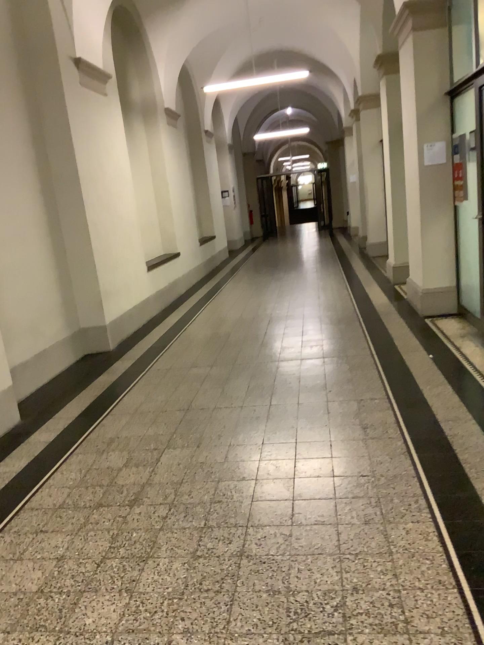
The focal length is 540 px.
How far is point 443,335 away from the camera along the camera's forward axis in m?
4.82

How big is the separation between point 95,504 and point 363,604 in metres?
1.44

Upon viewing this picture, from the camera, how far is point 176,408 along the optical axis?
153 inches

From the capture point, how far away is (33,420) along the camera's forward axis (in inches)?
156

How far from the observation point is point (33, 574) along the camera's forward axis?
2252 millimetres

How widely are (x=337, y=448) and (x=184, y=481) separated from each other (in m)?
0.88

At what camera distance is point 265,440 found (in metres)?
3.23

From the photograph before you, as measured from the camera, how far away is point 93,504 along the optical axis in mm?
2734

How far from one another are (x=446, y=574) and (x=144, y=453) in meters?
1.85

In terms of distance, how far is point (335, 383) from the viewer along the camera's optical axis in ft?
13.3

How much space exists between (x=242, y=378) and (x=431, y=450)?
6.01 feet

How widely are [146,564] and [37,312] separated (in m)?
3.25

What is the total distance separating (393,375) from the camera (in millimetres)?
4078

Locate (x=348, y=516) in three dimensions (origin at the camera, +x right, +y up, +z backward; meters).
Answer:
(0.48, -0.89, -2.38)

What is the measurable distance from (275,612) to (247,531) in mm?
485

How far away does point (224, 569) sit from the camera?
214 centimetres

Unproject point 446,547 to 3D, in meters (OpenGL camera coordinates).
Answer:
(0.81, -0.91, -2.11)

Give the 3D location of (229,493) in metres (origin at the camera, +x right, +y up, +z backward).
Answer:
(-0.06, -0.89, -2.69)
